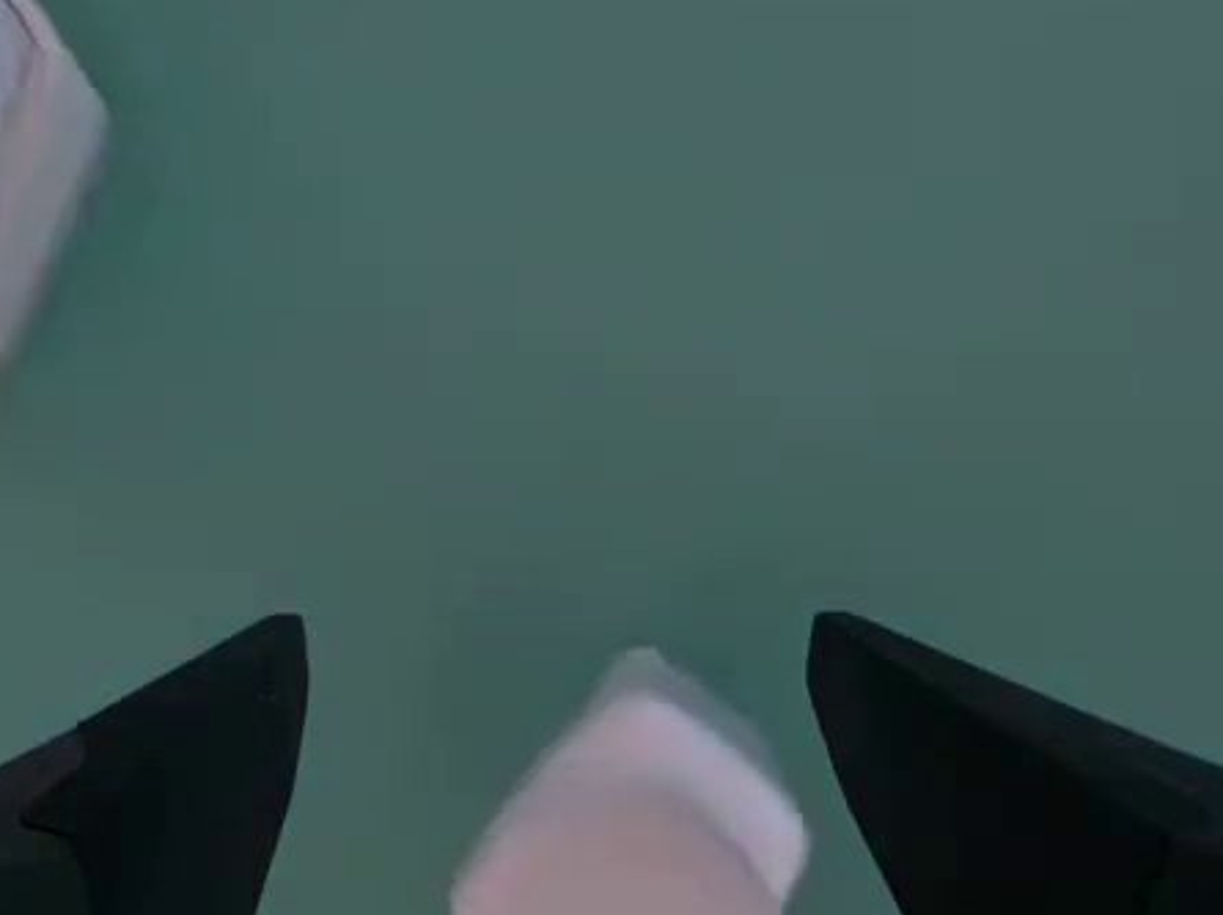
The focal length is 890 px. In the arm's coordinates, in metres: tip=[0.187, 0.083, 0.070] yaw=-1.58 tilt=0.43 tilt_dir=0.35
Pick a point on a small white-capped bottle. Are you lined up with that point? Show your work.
Small white-capped bottle: at (636, 836)
Where the gripper would land: (592, 613)
Error right in the picture ~ 0.009 m
Error up in the picture ~ -0.023 m
Picture right, in the arm's axes = (cos(yaw), sin(yaw)) = (cos(-1.58), sin(-1.58)) = (-0.009, -1.000)
Picture up, in the arm's axes = (-sin(yaw), cos(yaw)) = (1.000, -0.009)
Move = error right * picture right + error up * picture up = 0.009 * (-0.009, -1.000) + (-0.023) * (1.000, -0.009) = (-0.023, -0.009) m
Target = tip + move = (0.187, 0.083) + (-0.023, -0.009) = (0.164, 0.074) m
Distance to move = sqrt((-0.023)**2 + (-0.009)**2) = 0.025 m
Lined up (within 0.02 m)? 0.025 >= 0.02, so no
